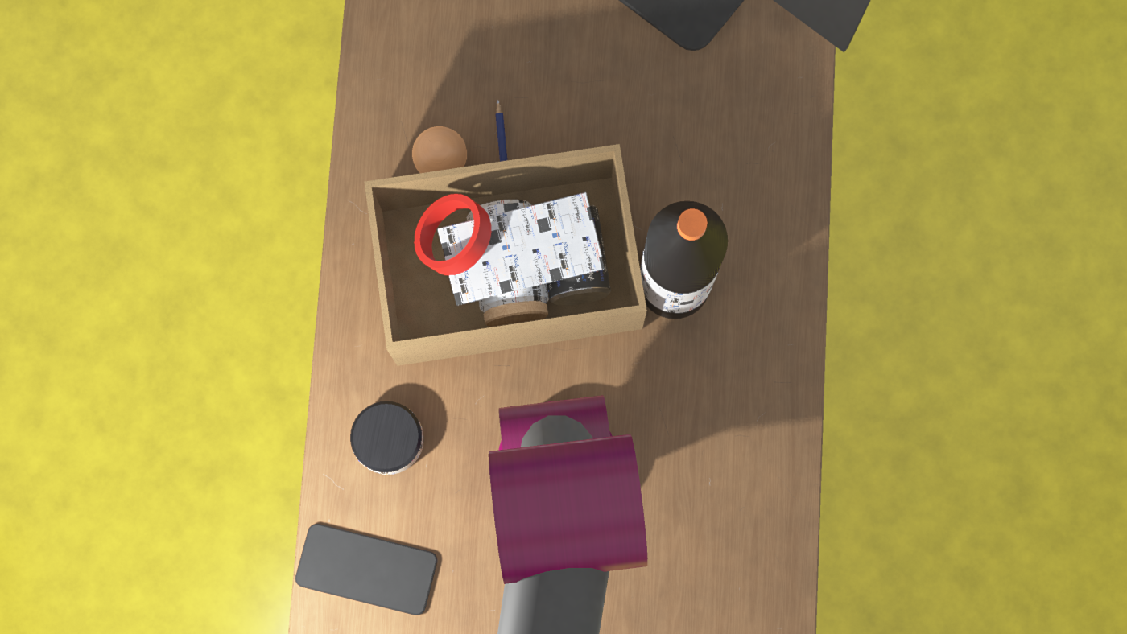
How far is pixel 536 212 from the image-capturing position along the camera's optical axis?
6.411ft

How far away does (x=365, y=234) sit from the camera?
206.8 centimetres

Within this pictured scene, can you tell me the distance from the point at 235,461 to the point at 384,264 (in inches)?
41.24

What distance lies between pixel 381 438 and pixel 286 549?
0.966 m

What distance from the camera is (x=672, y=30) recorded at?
6.905ft

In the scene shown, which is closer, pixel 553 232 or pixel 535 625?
pixel 535 625

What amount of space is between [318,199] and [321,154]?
8.3 cm

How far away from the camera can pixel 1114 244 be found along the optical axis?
2.976 metres

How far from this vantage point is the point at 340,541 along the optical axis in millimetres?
1991

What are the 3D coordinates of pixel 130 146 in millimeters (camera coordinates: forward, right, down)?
(3014, -775, -306)

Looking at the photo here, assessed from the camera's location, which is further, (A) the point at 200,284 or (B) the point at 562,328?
(A) the point at 200,284

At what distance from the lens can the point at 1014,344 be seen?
2943mm

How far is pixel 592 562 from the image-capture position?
134.1 cm

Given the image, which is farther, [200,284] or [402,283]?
[200,284]

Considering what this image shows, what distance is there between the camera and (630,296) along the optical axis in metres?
2.050

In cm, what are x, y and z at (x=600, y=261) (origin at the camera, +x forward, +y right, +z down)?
(195.6, 4.3, -6.4)

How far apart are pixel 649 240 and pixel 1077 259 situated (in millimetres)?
1407

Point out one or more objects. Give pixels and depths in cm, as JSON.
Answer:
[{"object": "box", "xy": [526, 249], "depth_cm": 195.4}]
